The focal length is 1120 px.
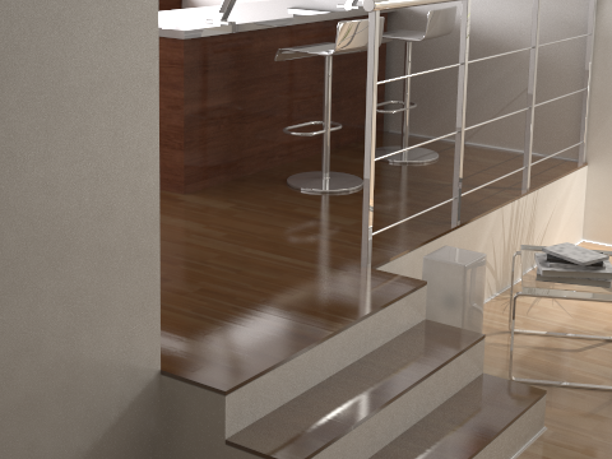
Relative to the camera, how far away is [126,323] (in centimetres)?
325

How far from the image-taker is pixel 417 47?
21.7 ft

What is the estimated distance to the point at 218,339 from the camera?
3650 mm

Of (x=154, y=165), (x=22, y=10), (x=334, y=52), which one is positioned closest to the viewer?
(x=22, y=10)

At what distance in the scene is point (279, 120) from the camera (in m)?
5.89

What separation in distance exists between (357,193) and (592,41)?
163cm

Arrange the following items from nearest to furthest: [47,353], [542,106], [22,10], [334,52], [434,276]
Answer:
1. [22,10]
2. [47,353]
3. [434,276]
4. [334,52]
5. [542,106]

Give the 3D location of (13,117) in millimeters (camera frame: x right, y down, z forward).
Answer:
(-723, -277, 2754)

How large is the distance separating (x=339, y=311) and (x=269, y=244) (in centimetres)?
80

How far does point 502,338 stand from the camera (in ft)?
16.1

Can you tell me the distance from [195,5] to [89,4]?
4.74 meters

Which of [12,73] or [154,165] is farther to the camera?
[154,165]

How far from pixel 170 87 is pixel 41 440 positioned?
8.26ft

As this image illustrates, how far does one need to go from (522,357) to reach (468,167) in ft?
5.13

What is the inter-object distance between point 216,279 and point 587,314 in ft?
6.32

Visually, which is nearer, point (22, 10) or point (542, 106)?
point (22, 10)

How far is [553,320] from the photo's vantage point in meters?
5.12

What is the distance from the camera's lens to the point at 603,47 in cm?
597

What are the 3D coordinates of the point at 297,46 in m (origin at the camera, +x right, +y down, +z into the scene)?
(-0.04, -0.91, 5.46)

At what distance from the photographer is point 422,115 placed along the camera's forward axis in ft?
22.0

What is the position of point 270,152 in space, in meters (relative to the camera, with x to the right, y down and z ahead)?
(-0.18, -0.41, 5.88)

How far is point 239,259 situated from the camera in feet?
14.6
